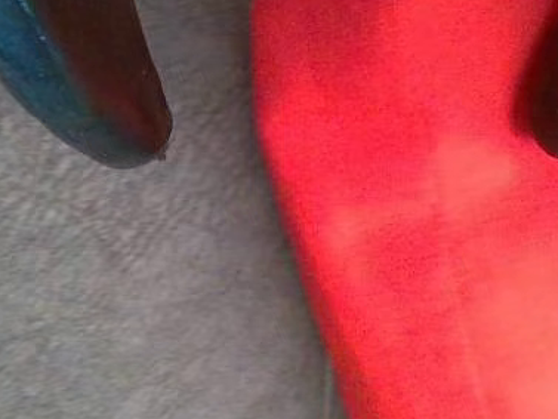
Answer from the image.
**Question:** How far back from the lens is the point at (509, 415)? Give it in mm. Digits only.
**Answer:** 115

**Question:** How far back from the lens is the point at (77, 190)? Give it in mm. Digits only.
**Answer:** 144

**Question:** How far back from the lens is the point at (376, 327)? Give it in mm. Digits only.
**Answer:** 119

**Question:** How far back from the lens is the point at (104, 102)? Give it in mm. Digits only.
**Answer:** 76

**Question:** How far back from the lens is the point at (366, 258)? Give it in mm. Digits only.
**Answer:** 112

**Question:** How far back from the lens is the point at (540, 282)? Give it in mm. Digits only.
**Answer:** 108

